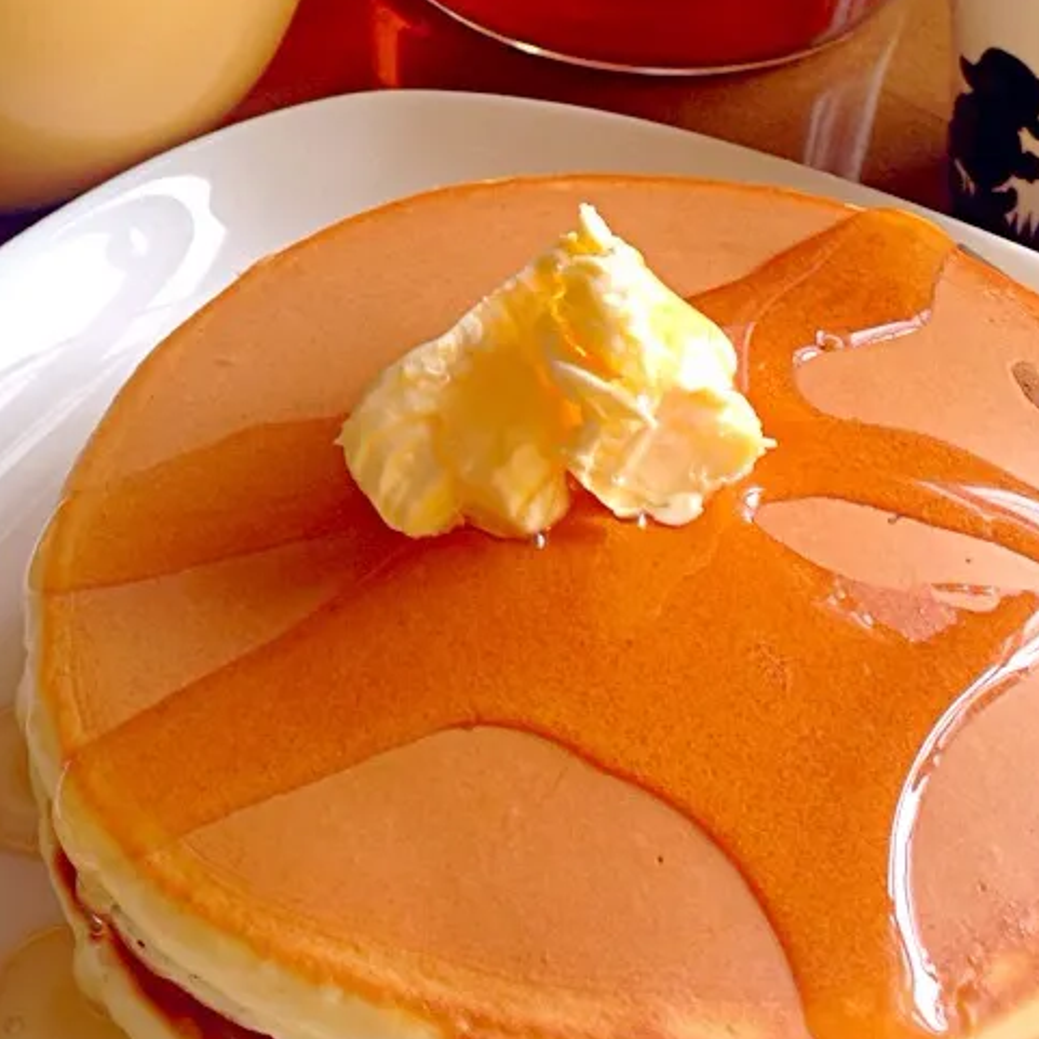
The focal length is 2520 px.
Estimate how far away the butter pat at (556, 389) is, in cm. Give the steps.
Edge pixels: (389, 529), (677, 292)
Actual size ≈ 3.8 cm
Size in the image = √((677 − 389)² + (529 − 292)²) = 373 px
Distance from the camera = focal length × actual size / size in the image = 2520 × 3.8 / 373 = 25.7 cm
